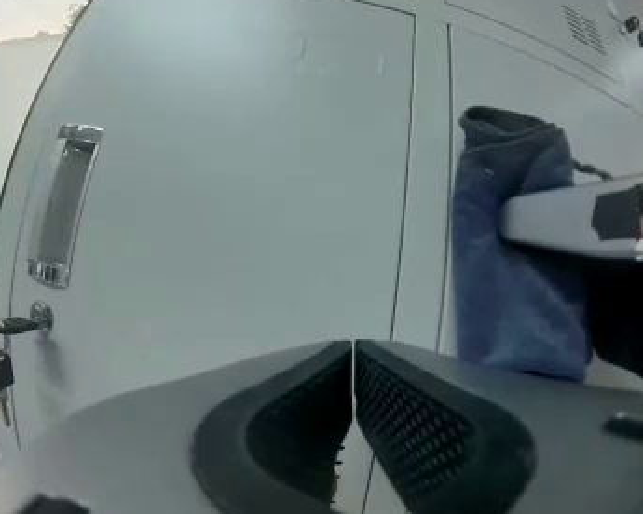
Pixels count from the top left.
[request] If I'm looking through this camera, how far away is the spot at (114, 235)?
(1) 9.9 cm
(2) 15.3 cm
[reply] 2
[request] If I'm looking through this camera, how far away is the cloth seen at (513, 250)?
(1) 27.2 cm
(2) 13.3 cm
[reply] 2
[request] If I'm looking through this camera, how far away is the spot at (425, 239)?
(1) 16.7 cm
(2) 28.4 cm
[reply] 1
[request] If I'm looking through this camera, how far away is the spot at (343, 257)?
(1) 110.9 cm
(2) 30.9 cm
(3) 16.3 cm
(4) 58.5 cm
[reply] 3
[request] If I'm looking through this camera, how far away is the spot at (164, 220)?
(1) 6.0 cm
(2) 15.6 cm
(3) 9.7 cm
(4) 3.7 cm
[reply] 2
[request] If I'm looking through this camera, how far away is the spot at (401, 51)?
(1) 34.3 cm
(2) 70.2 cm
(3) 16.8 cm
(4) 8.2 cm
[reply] 3
